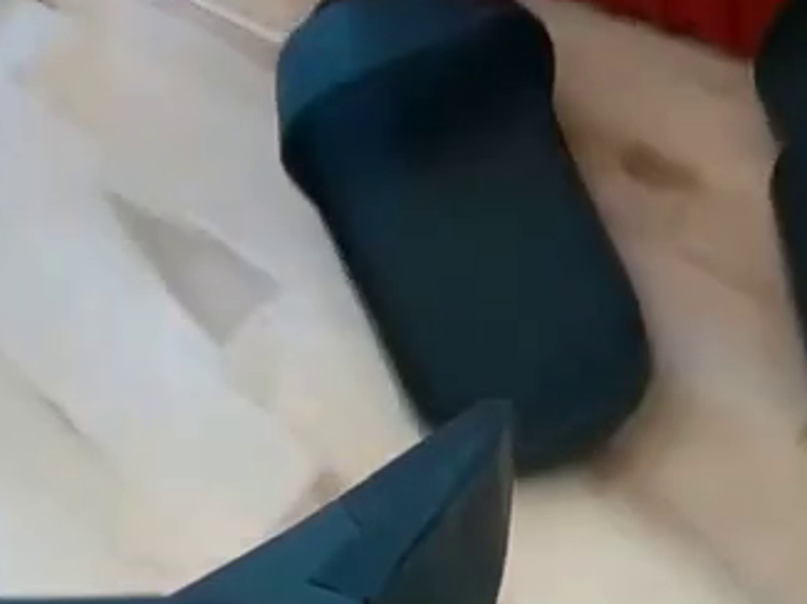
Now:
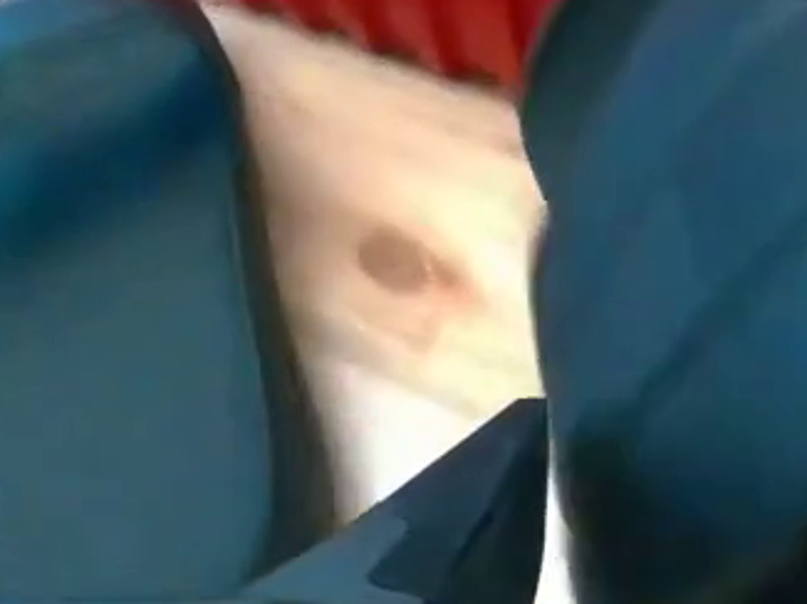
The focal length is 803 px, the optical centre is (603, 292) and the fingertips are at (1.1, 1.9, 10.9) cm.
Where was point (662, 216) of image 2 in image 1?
out of view
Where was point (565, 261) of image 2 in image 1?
[800, 178]
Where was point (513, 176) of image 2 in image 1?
[722, 110]
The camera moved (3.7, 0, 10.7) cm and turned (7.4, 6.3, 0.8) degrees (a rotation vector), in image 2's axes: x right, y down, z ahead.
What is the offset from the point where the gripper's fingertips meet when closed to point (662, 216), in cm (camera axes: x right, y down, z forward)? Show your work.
In image 1: out of view, so can't triangulate
Depth: about 9.9 cm
Right of the camera = (x - centre x) * depth / focal length = (662 - 603) * 9.9 / 803 = 0.7 cm
Down from the camera = (y - centre y) * depth / focal length = (216 - 292) * 9.9 / 803 = -0.9 cm
Offset = (right, down, depth) - fingertips = (0.7, -0.9, 9.9) - (1.1, 1.9, 10.9) = (-0.4, -2.8, -1.0) cm
Between the fingers? no
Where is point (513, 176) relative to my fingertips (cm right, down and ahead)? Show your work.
In image 1: (722, 110)
Lens distortion: small
Corrected for the turn = (722, 110) rotated by (-7.4, -6.3, -0.8) degrees = (629, 217)
Parallax in x = 629 - 513 = 116 px
Pixels from centre = 629 - 603 = 26 px
Depth = (focal length * move right - pixels from centre * move ahead) / parallax = (803 * 3.7 - 26 * 10.7) / 116 = (2971.1 - 278.2) / 116 = 2692.9 / 116 = 23.2 cm
Right of the camera = (x - centre x) * depth / focal length = (513 - 603) * 23.2 / 803 = -2.6 cm
Down from the camera = (y - centre y) * depth / focal length = (176 - 292) * 23.2 / 803 = -3.4 cm
Offset = (right, down, depth) - fingertips = (-2.6, -3.4, 23.2) - (1.1, 1.9, 10.9) = (-3.7, -5.3, 12.3) cm
Between the fingers? no
